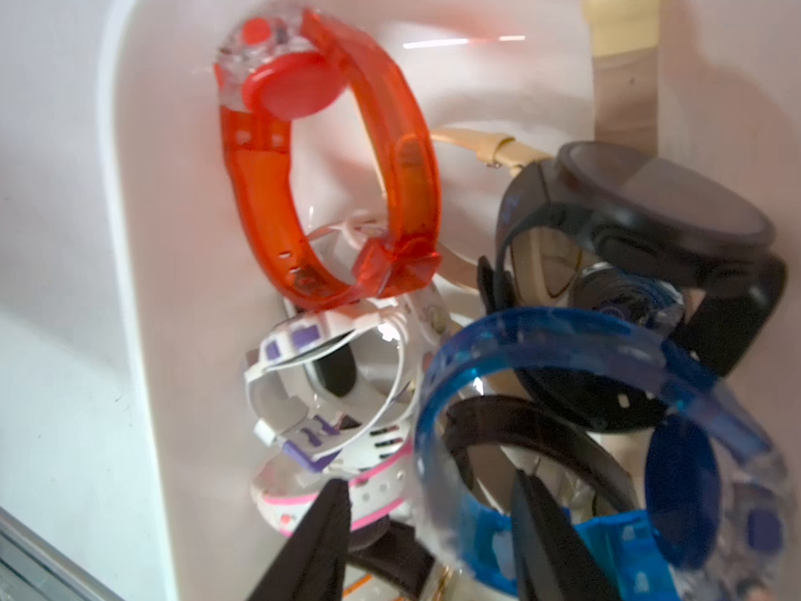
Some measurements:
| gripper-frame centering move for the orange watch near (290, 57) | Left: 3.8 cm, up: 8.3 cm. |
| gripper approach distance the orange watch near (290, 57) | 5.2 cm. |
